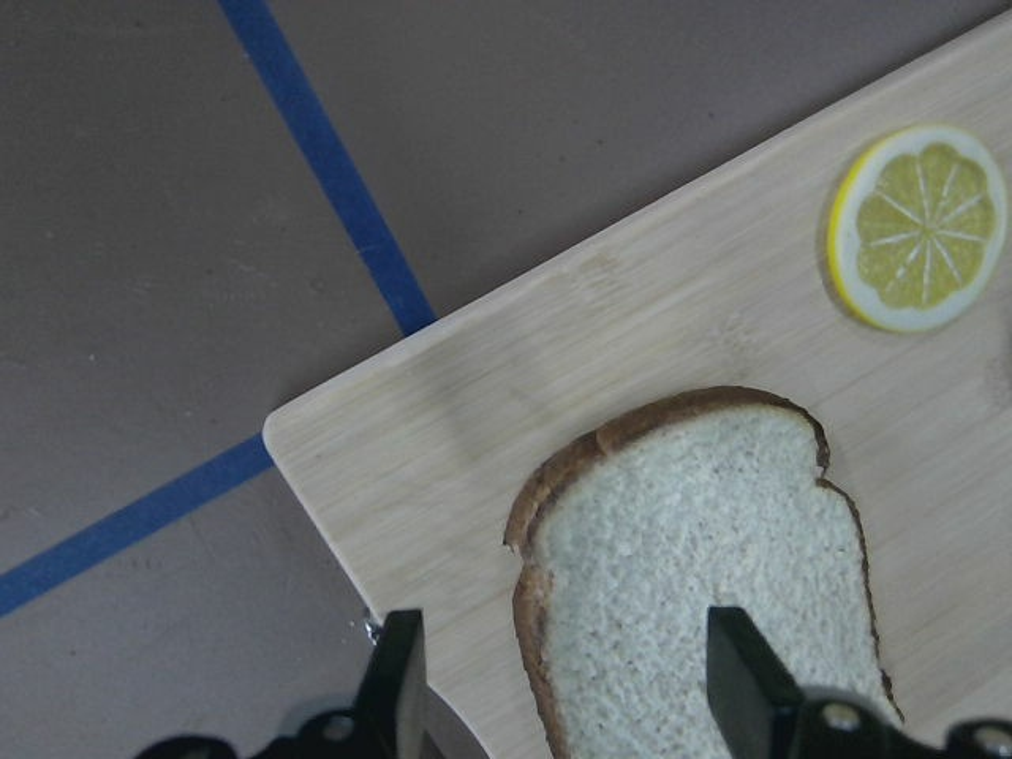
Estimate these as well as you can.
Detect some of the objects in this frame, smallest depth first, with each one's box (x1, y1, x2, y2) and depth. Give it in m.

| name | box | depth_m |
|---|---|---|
| wooden cutting board | [266, 14, 1012, 759] | 0.192 |
| bread slice | [506, 387, 895, 759] | 0.199 |
| yellow lemon slice | [827, 125, 1007, 332] | 0.207 |

